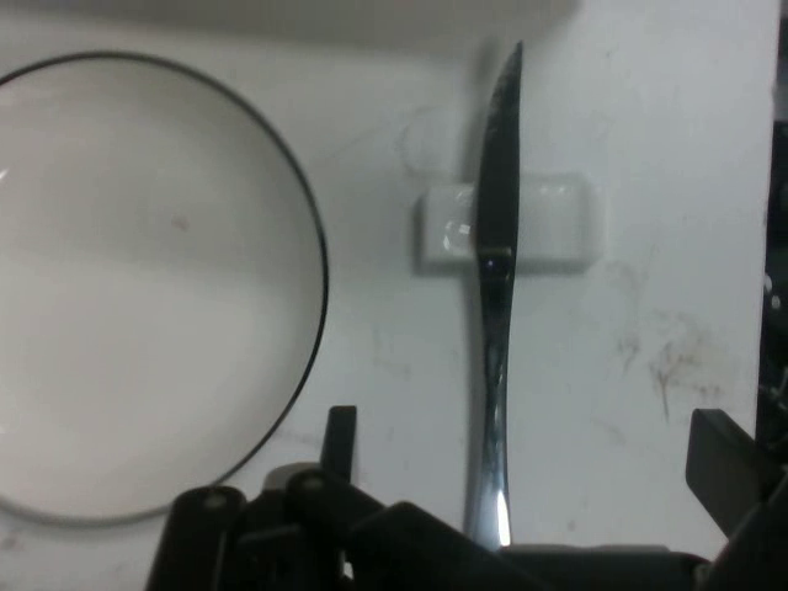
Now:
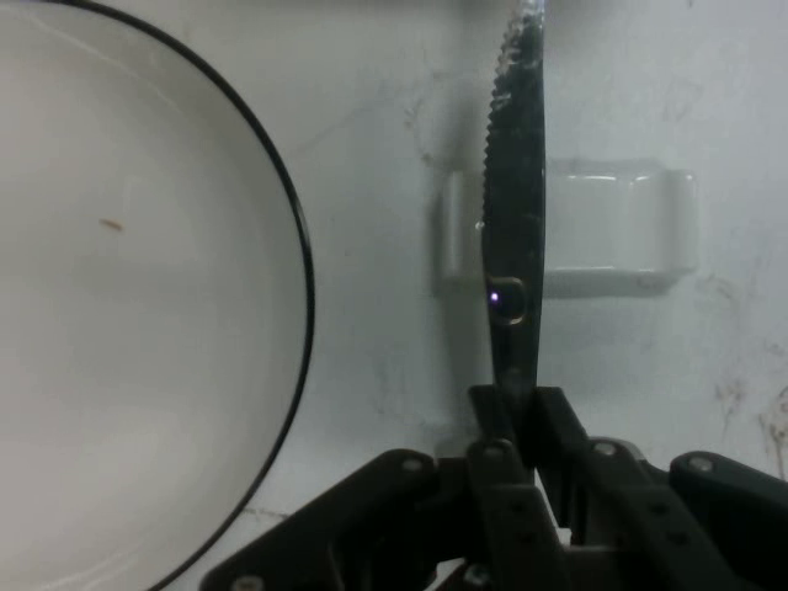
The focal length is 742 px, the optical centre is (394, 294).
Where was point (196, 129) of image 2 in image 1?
[239, 150]
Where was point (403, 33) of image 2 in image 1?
[393, 77]
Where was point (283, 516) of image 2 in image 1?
[306, 434]
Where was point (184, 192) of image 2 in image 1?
[230, 197]
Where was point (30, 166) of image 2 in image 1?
[114, 176]
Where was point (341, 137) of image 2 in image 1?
[347, 155]
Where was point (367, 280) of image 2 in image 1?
[367, 263]
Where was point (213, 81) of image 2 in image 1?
[254, 117]
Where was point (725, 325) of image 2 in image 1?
[627, 297]
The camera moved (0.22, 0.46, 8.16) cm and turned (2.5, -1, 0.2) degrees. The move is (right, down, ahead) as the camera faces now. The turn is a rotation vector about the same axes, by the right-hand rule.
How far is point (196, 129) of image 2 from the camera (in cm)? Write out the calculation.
Match in image 1: (239, 150)
Lens distortion: small
Without the rotation = (239, 150) rotated by (-2.5, 1, -0.2) degrees = (253, 184)
Disparity in x = 253 - 196 = 57 px
Pixels from centre = 253 - 394 = -141 px
Depth = (focal length * move right - pixels from centre * move ahead) / disparity = (742 * 0.22 - (-141) * 8.16) / 57 = (163.24 - (-1150.56)) / 57 = 1313.8 / 57 = 23.0 cm
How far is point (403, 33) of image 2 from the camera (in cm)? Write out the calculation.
Match in image 1: (393, 77)
Lens distortion: small
Without the rotation = (393, 77) rotated by (-2.5, 1, -0.2) degrees = (405, 112)
Disparity in y = 112 - 33 = 79 px
Pixels from centre = 112 - 294 = -182 px
Depth = (focal length * move down - pixels from centre * move ahead) / disparity = (742 * 0.46 - (-182) * 8.16) / 79 = (341.32 - (-1485.12)) / 79 = 1826.44 / 79 = 23.1 cm
